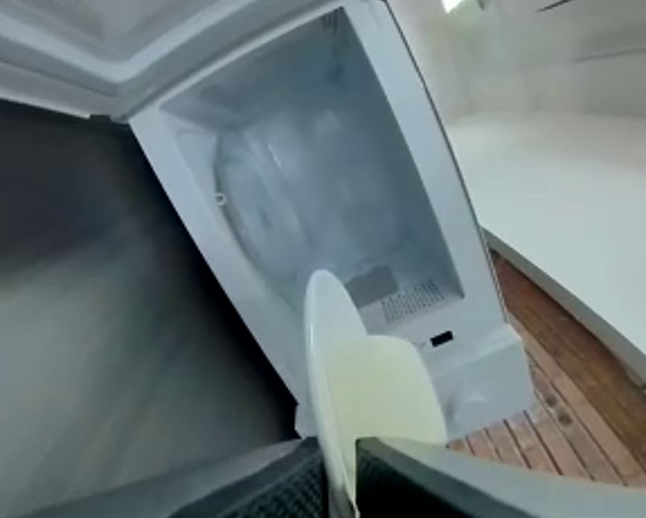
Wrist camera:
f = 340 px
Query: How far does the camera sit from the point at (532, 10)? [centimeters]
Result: Estimated at 212.9 centimetres.
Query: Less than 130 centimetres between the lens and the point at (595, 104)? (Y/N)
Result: N
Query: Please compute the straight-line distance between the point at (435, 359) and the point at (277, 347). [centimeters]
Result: About 15.8 centimetres.
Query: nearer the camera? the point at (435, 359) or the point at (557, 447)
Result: The point at (435, 359) sits closer.
